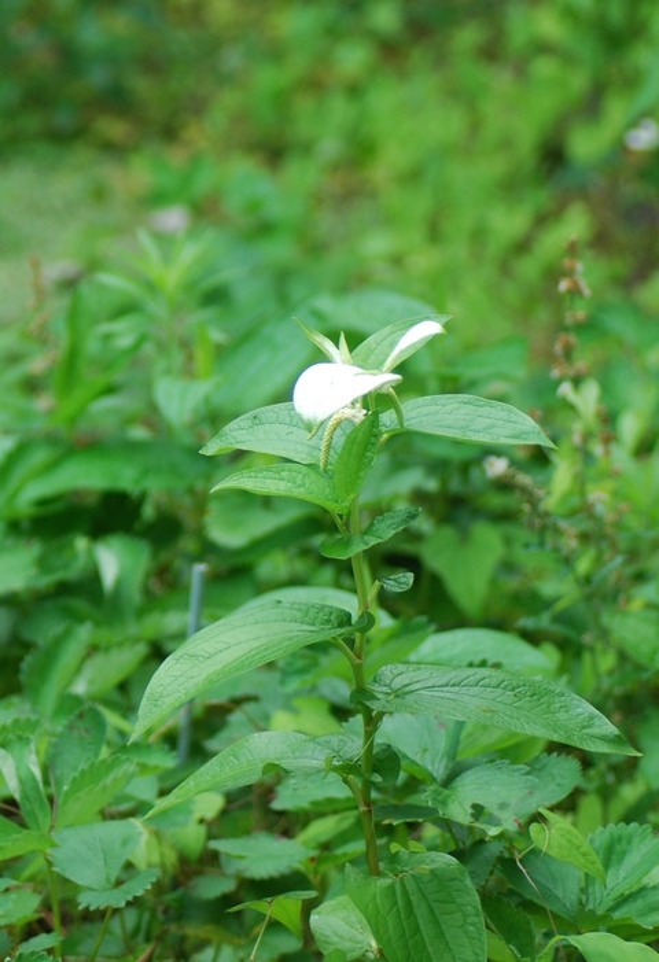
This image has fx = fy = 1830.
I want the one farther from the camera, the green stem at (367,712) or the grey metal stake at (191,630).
grey metal stake
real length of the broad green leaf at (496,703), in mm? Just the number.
120
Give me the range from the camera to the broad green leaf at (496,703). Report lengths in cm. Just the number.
80
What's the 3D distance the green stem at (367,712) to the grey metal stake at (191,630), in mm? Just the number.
265
